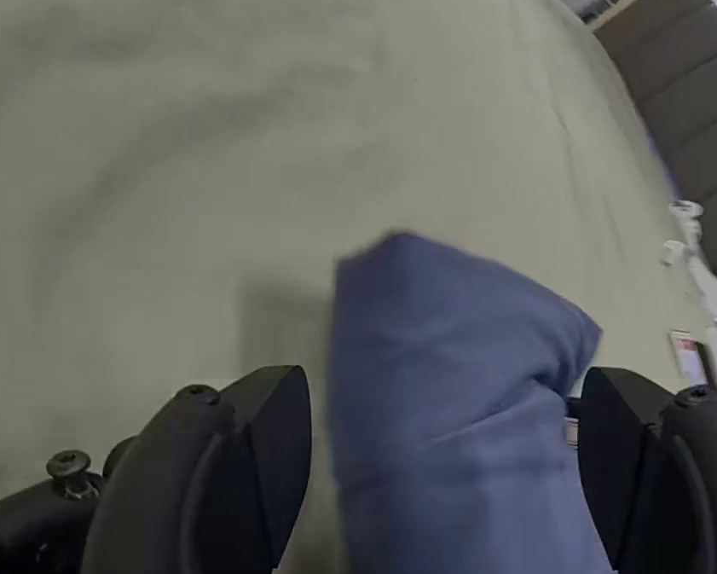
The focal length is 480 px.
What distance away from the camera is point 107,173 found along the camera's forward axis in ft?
0.470

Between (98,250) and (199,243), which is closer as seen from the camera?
(98,250)

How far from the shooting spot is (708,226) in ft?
2.808

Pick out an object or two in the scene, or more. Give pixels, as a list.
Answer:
- shirt [460,478]

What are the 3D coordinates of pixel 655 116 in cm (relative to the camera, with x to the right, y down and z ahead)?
(72.3, -39.1, 97.3)

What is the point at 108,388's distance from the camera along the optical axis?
0.126m

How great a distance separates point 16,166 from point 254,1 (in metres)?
0.157

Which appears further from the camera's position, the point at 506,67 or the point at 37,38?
the point at 506,67

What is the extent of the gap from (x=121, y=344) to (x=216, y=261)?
4.5cm

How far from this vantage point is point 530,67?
513mm

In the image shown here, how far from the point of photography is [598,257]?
0.413m

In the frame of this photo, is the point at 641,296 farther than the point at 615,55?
No

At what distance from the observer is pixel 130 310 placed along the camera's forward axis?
0.451 ft

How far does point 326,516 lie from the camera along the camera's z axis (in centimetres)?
15.6

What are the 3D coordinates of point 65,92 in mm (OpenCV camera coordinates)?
(-103, -58, 138)

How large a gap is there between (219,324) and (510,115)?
13.50 inches

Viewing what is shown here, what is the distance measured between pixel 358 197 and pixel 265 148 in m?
0.051

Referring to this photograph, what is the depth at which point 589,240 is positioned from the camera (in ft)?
1.355
